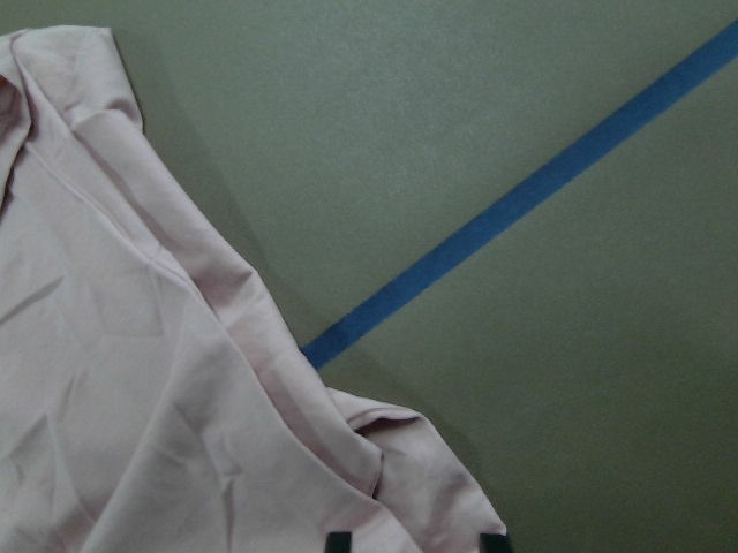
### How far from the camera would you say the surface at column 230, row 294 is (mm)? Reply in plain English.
That's 196 millimetres.

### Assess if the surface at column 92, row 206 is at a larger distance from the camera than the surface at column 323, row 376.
yes

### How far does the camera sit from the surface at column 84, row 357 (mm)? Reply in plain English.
The surface at column 84, row 357 sits about 207 millimetres away.

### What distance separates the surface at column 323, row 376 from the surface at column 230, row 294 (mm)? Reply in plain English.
Approximately 46 millimetres.

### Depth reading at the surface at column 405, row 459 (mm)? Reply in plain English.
Maybe 174 millimetres.

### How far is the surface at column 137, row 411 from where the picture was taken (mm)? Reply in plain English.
It's 198 millimetres away.

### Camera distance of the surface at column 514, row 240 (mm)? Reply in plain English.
It's about 180 millimetres away.

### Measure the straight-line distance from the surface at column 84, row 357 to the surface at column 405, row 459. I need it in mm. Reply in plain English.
130 millimetres or so.

